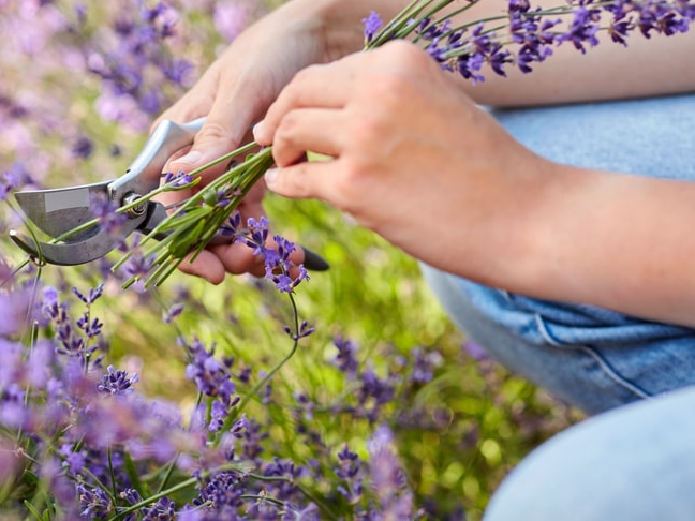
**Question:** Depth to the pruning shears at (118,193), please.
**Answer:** roughly 87.5cm

